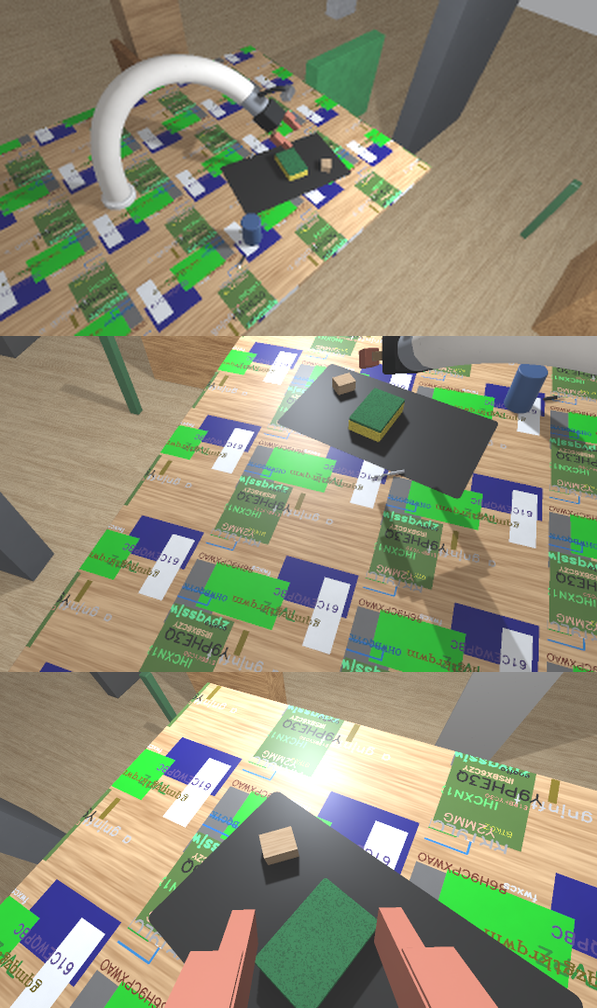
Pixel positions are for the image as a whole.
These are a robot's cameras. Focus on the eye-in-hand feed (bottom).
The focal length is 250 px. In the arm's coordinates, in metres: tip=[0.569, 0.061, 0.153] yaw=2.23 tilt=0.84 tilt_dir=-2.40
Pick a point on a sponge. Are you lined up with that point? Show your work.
Sponge: at (316, 945)
Spot straight below the gripper: (319, 938)
Offset right in the picture ≈ -0.003 m
Offset up in the picture ≈ -0.007 m
Picture right, in the arm's axes = (cos(yaw), sin(yaw)) = (cos(2.23), sin(2.23)) = (-0.612, 0.790)
Picture up, in the arm's axes = (-sin(yaw), cos(yaw)) = (-0.790, -0.612)
Move = offset right * picture right + offset up * picture up = -0.003 * (-0.612, 0.790) + (-0.007) * (-0.790, -0.612) = (0.007, 0.002) m
Goal = tip + move = (0.569, 0.061) + (0.007, 0.002) = (0.576, 0.063) m
Distance to move = sqrt(0.007^2 + 0.002^2) = 0.007 m
Lined up (within 0.02 m)? 0.007 < 0.02, so yes
